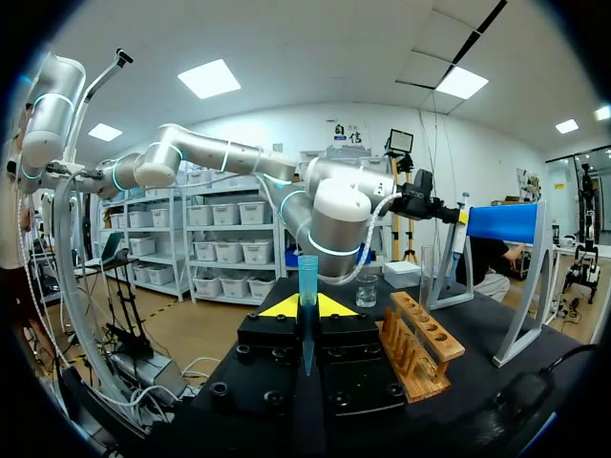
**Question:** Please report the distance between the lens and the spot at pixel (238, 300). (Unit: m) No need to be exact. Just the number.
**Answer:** 2.1

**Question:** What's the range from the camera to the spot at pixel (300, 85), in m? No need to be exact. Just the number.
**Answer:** 2.1

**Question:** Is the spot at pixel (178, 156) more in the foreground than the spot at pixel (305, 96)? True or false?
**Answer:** True

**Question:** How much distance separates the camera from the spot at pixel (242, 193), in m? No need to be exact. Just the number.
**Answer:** 2.4

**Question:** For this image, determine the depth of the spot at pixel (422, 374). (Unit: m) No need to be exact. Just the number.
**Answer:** 0.2

